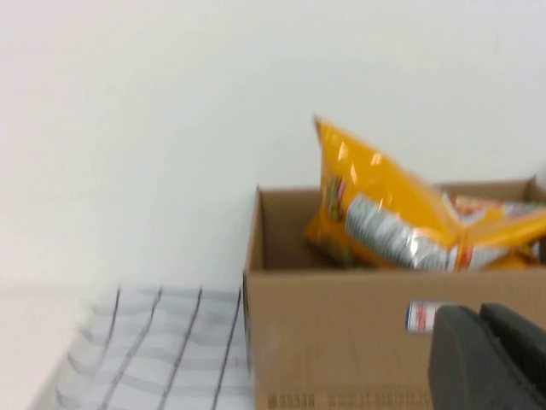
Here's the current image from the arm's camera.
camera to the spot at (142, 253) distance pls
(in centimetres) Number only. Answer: 62
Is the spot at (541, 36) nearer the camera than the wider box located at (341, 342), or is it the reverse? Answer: wider box located at (341, 342)
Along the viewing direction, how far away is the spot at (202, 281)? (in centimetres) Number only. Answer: 64
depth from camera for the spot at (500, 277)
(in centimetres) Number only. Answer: 38
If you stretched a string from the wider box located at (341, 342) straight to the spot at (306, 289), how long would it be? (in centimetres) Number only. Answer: 6
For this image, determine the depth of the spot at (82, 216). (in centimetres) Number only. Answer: 61
